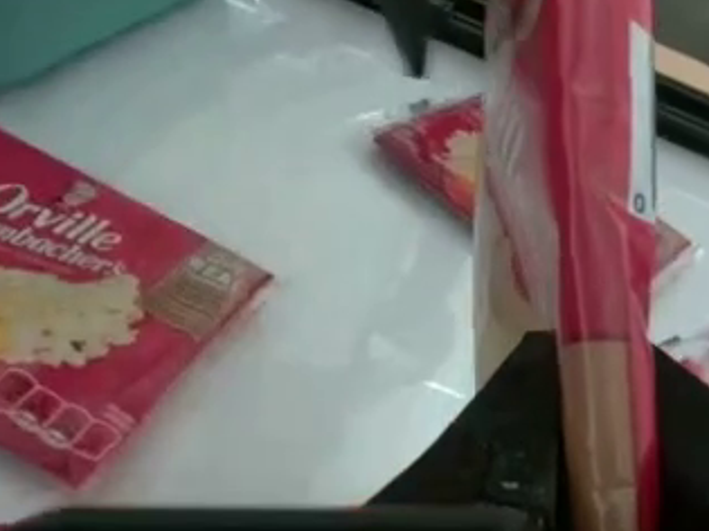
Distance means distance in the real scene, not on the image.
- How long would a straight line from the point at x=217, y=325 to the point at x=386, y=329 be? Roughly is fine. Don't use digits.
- Seven centimetres
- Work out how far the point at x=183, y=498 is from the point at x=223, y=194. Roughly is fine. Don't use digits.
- Fifteen centimetres
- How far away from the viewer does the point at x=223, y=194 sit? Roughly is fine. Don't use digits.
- Thirty-five centimetres
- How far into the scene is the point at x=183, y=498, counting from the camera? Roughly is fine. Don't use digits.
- Twenty-four centimetres
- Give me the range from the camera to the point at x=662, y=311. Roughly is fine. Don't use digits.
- Thirty-six centimetres
